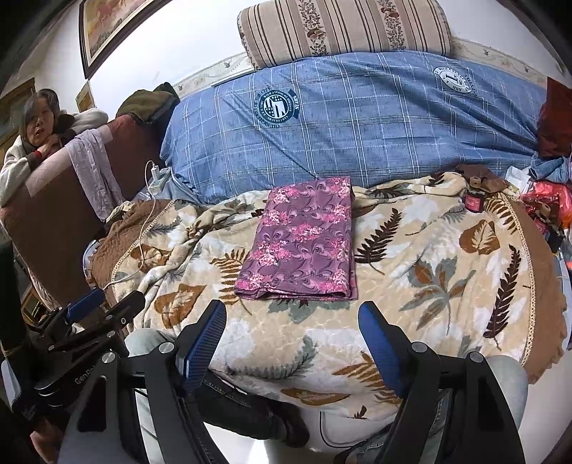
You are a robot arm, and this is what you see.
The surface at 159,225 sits 59.8 cm from the camera.
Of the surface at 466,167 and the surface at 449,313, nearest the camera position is the surface at 449,313.
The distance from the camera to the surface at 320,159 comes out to 60.5 cm.
